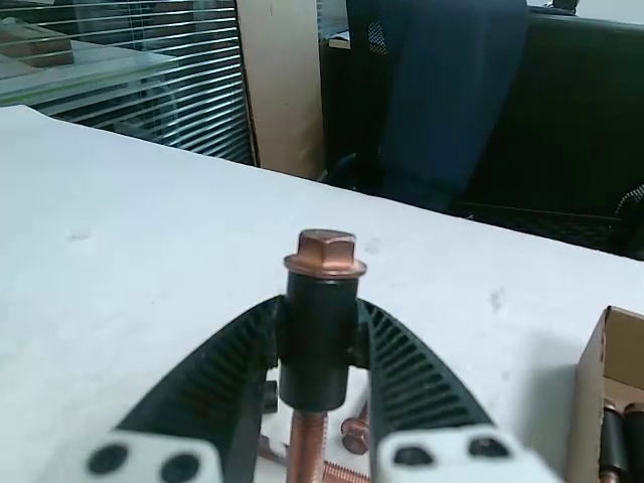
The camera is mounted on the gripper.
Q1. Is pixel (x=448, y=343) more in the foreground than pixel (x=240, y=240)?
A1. Yes.

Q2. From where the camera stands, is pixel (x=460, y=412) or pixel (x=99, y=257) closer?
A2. Pixel (x=460, y=412).

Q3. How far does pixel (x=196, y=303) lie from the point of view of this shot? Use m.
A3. Roughly 0.315 metres.

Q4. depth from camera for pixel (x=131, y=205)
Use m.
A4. Roughly 0.432 metres.

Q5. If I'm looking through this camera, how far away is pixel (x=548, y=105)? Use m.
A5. Roughly 0.496 metres.

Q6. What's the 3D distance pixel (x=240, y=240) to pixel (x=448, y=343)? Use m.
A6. Roughly 0.192 metres.

